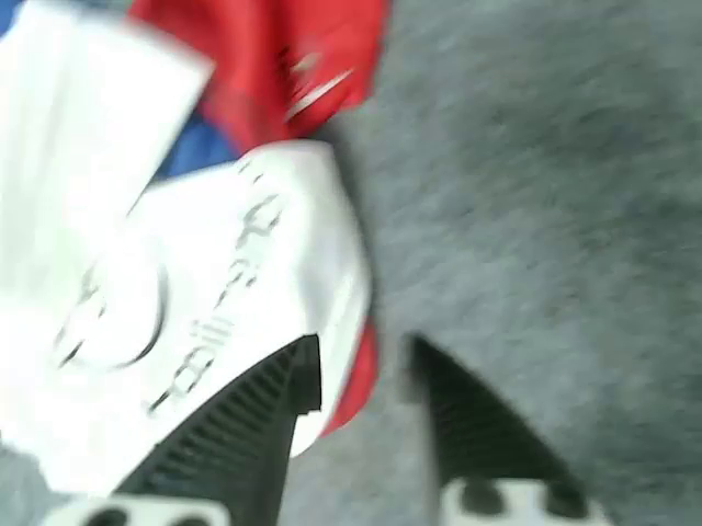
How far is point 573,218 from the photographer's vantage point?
23.7cm

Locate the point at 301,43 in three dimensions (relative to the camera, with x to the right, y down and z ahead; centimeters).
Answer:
(-2.2, -10.0, 22.5)

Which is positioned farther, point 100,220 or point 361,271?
point 361,271

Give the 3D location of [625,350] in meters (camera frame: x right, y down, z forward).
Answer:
(0.133, 0.042, 0.240)

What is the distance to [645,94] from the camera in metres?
0.226

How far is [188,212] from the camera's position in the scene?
196 mm

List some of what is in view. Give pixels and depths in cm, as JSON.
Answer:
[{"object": "white shirt", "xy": [219, 274], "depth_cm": 20.1}, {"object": "red shirt", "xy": [274, 55], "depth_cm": 21.6}]

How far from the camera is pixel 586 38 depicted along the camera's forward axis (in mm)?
227

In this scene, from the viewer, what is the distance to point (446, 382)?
0.111 meters

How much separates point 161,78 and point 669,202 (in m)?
0.225

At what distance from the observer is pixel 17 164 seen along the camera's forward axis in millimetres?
165

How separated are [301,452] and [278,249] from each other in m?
0.129

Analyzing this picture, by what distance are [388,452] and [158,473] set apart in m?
0.200

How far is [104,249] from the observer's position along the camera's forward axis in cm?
19.5

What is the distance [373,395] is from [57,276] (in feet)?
0.514

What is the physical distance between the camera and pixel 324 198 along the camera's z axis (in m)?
0.211

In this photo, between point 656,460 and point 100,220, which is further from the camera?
point 656,460

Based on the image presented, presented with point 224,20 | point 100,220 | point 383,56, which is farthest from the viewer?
point 383,56
